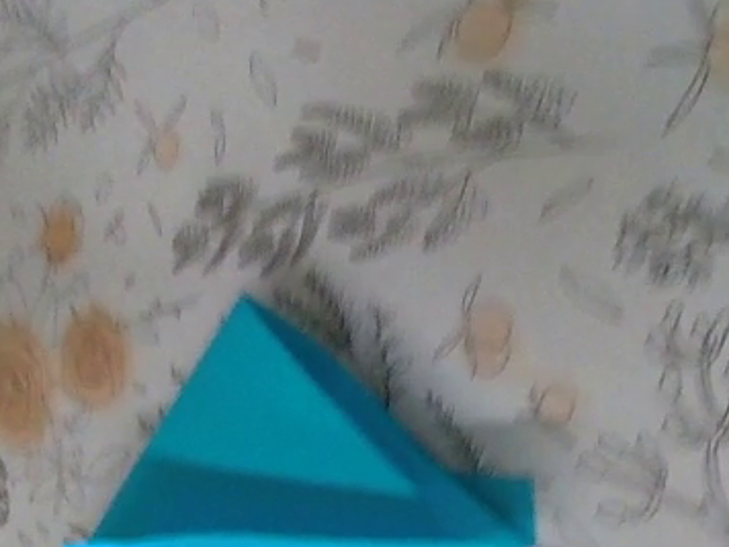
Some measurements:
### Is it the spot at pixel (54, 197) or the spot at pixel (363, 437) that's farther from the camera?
spot at pixel (54, 197)

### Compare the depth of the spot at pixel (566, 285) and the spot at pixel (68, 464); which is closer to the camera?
spot at pixel (566, 285)

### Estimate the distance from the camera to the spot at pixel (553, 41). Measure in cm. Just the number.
15.7

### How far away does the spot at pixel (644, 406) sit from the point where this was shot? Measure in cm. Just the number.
15.0

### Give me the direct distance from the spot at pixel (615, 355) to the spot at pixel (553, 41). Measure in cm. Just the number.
6.1

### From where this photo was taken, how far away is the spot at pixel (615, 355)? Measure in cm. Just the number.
15.2

